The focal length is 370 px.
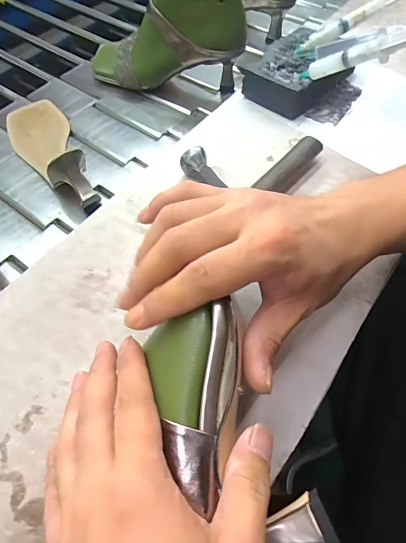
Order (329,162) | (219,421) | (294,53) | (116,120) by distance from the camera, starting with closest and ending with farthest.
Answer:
(219,421) → (329,162) → (294,53) → (116,120)

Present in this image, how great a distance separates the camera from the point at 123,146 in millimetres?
484

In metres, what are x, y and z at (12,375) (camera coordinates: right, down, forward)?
(-0.138, 0.075, 0.266)

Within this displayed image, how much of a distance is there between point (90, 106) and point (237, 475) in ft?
1.71

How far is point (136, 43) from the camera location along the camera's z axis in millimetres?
508

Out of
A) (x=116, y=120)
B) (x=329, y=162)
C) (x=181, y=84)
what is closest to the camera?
(x=329, y=162)

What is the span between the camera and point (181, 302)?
0.19 metres

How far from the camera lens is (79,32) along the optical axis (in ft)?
2.19

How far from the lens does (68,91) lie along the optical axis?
1.817 feet

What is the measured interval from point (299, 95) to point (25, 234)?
0.33 m

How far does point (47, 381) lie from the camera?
0.863 feet

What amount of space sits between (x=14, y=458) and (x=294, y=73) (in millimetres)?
447

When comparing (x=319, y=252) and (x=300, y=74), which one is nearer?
(x=319, y=252)

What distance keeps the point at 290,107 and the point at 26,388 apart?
374 mm

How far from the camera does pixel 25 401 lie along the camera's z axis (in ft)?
0.84

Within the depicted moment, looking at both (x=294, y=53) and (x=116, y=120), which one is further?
(x=116, y=120)

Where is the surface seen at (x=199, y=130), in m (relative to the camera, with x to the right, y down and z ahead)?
(-0.004, -0.161, 0.427)

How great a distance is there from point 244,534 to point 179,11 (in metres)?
0.53

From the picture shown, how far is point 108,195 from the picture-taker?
0.44 metres

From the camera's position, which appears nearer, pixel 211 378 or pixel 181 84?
pixel 211 378

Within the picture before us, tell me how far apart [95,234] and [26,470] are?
0.19 meters

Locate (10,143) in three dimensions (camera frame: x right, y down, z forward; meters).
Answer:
(-0.252, -0.168, 0.487)

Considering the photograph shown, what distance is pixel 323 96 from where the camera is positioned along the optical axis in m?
0.43
